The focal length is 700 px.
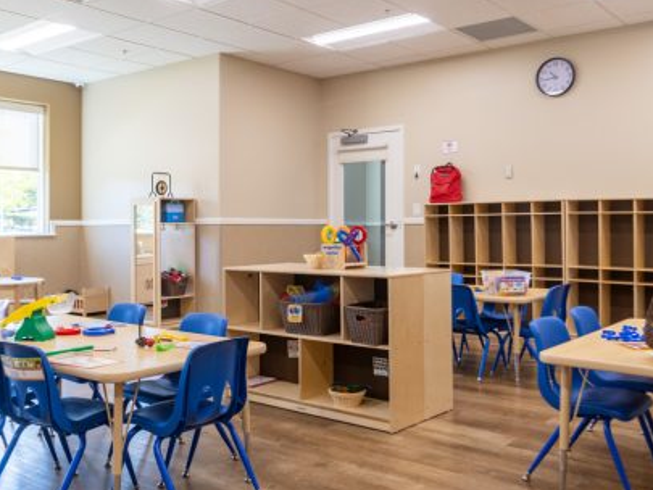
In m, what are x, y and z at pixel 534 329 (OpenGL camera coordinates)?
(1.02, -0.41, -3.43)

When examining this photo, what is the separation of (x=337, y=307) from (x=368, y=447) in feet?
3.44

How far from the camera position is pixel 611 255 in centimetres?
702

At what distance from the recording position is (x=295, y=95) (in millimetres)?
8763

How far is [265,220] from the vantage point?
828cm

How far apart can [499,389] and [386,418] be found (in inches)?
56.2

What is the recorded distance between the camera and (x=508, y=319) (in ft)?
19.1

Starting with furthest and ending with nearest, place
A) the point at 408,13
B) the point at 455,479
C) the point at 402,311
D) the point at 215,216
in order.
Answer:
the point at 215,216 > the point at 408,13 > the point at 402,311 > the point at 455,479

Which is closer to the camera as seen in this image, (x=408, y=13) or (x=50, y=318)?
(x=50, y=318)

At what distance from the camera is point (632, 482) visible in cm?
346

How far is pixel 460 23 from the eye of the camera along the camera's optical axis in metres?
6.67

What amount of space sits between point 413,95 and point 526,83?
138cm

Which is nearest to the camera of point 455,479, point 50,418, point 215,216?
point 50,418

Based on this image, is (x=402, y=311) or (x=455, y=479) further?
(x=402, y=311)

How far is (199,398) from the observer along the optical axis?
3034 millimetres

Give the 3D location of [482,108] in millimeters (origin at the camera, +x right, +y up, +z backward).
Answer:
(1753, 1529, -7812)

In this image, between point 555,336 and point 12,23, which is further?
point 12,23

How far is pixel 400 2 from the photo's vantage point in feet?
19.9

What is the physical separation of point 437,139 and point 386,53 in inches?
45.6

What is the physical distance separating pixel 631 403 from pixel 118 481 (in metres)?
2.34

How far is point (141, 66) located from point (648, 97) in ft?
18.4

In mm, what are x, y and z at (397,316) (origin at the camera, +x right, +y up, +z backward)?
(432, -437, -4268)

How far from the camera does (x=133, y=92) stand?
8610 millimetres
